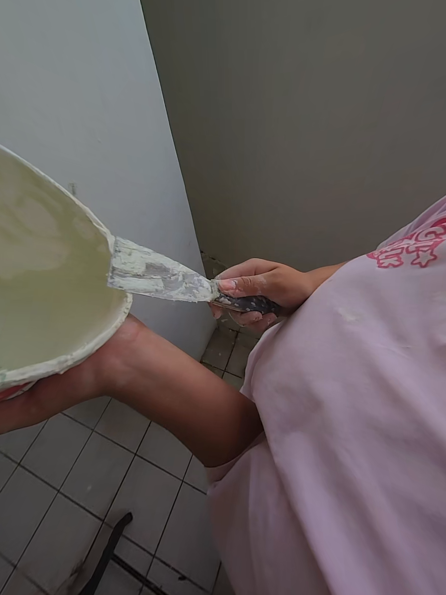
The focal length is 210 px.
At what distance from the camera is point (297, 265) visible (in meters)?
1.596

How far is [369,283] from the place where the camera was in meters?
0.195

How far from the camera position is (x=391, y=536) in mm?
92

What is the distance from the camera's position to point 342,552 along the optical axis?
96mm

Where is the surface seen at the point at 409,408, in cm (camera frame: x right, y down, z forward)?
(10.1, 6.0, 11.5)

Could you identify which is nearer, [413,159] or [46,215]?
[46,215]

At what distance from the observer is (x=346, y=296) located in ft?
0.657

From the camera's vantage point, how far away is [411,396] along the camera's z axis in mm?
119

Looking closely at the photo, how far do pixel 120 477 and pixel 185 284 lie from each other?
1534 mm

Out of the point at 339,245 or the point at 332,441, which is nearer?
the point at 332,441

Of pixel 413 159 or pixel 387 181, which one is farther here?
pixel 387 181

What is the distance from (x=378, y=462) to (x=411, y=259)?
16.1 cm

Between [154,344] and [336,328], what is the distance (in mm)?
156

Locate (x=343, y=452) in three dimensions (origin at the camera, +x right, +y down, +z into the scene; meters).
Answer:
(0.071, 0.091, 0.124)

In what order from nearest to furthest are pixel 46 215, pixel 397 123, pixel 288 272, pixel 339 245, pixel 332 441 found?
pixel 332 441
pixel 46 215
pixel 288 272
pixel 397 123
pixel 339 245

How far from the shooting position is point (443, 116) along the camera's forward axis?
1.524 feet

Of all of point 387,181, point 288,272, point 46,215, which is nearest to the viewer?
point 46,215

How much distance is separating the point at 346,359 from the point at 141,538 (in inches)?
61.66

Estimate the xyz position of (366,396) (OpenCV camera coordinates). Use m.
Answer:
(0.090, 0.062, 0.132)

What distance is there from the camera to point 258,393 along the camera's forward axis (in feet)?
0.682

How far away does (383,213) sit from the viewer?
2.297 ft

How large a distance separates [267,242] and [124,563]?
1.888 metres
